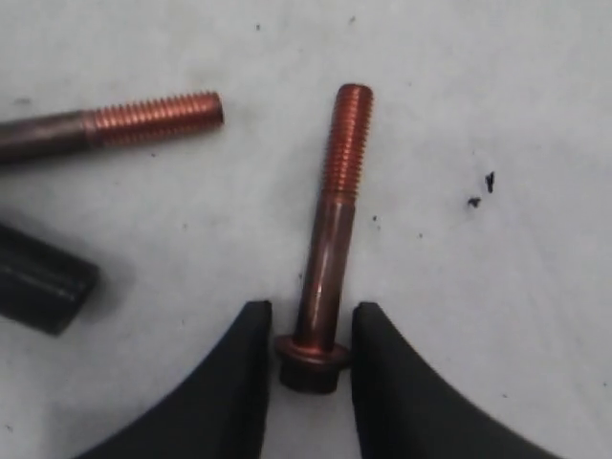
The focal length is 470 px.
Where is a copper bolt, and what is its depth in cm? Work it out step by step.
Pixel: (325, 259)
Edges: (308, 391), (336, 97)
Apparent size = √((336 - 308)² + (391 - 97)²) = 295 px
True size ≈ 6.7 cm
Distance = focal length · true size / apparent size = 470 · 6.7 / 295 = 10.7 cm
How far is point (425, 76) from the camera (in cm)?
11.2
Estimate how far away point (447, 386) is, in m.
0.080
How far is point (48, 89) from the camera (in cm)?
9.8
